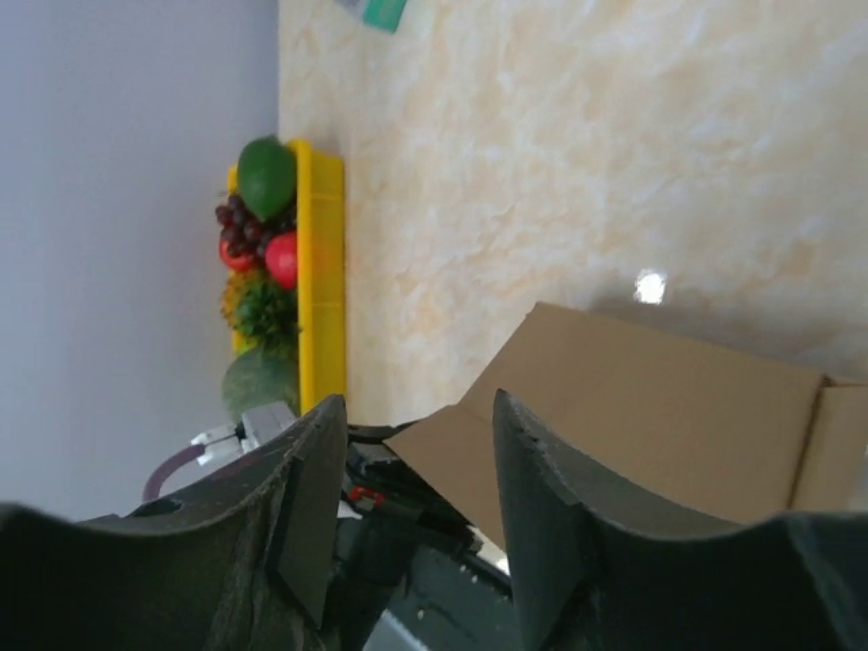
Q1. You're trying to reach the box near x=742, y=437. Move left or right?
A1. right

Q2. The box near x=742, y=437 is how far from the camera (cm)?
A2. 22.0

